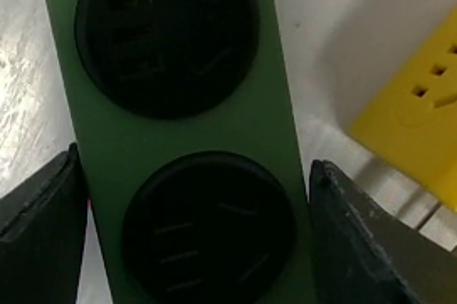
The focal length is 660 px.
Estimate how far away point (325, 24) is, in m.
0.166
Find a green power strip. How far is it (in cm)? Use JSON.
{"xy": [173, 22], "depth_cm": 12.9}
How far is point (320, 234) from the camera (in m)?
0.135
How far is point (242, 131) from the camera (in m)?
0.138
